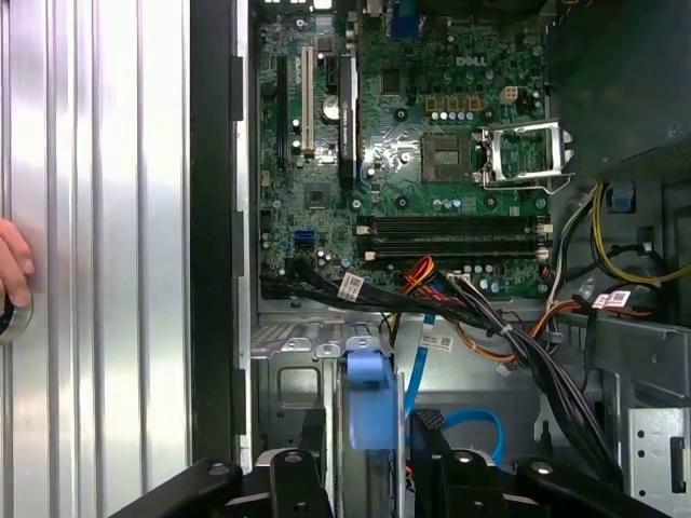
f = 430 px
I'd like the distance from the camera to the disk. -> 8.2 in
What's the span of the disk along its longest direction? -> 1.9 in
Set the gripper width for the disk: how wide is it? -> 0.9 in
